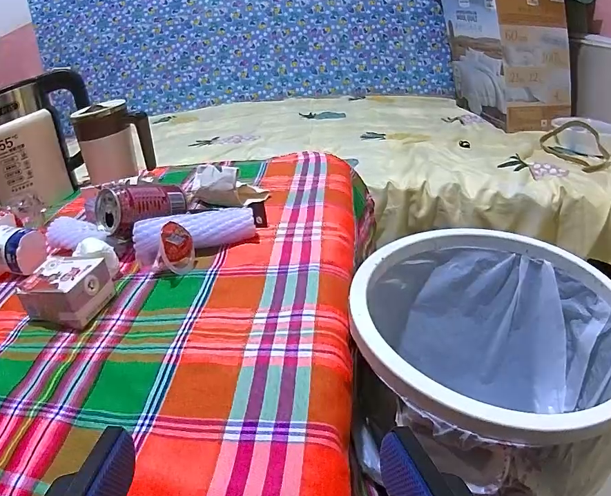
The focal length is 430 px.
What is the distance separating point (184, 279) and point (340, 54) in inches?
56.64

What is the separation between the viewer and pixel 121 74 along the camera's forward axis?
1509 millimetres

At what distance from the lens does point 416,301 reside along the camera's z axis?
388mm

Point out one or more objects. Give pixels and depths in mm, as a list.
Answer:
- lined bin (499,414): 196 mm

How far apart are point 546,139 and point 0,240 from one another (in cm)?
124.1

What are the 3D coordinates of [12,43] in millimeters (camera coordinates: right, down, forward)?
(-1163, -945, 1330)

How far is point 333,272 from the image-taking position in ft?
1.122

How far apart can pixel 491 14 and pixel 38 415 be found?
1423mm

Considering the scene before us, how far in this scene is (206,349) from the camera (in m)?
0.262

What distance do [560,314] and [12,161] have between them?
740mm

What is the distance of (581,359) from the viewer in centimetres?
31.8

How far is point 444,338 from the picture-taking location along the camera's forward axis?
0.393m

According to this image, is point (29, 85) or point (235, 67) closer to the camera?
point (29, 85)

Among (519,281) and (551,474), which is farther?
(519,281)

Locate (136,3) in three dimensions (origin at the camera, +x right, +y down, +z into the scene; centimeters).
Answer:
(-60.7, -100.0, 138.1)

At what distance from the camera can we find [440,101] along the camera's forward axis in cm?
155.0

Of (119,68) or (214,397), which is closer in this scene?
(214,397)

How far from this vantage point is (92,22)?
1.395 metres
